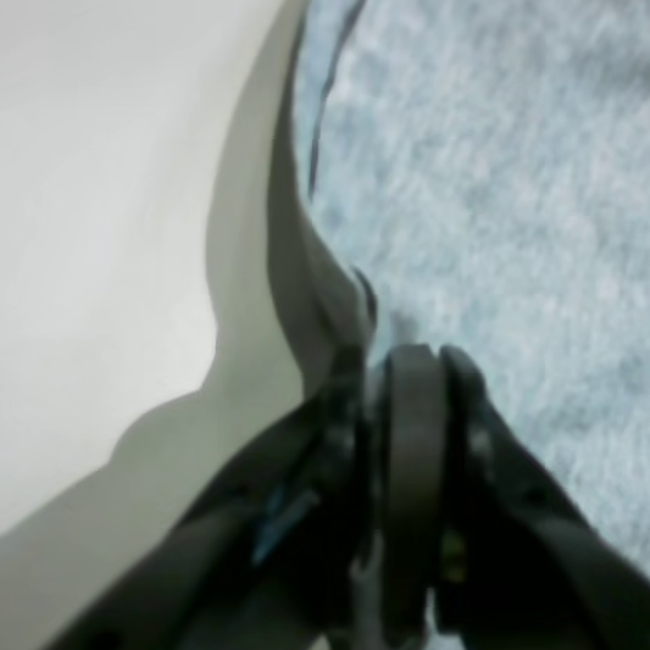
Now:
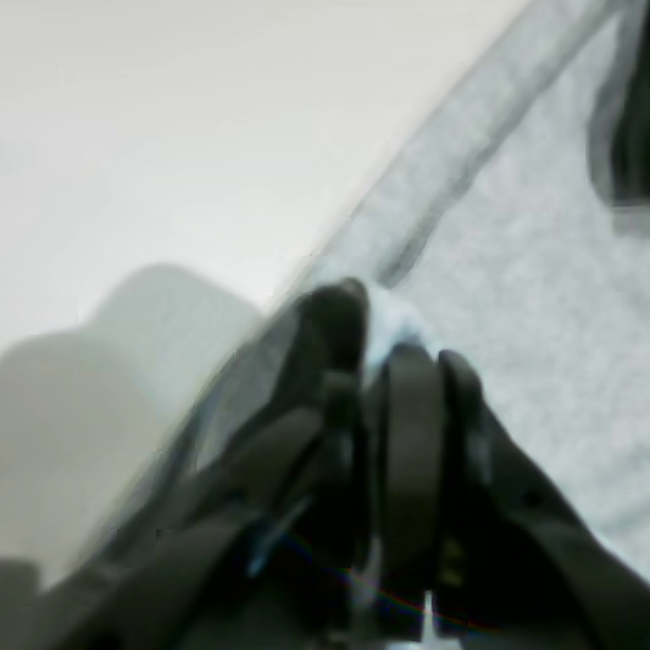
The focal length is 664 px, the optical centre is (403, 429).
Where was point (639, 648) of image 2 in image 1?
on the gripper
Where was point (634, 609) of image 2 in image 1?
on the gripper
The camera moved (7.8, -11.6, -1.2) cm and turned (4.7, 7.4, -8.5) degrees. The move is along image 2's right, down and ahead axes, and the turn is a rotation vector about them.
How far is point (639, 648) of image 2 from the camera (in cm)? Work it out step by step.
Match in image 1: it moves with the camera, so can't triangulate
Depth by eye ≈ 6.4 cm
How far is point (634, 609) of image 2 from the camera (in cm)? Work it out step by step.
Match in image 1: it moves with the camera, so can't triangulate
Depth by eye ≈ 6.9 cm
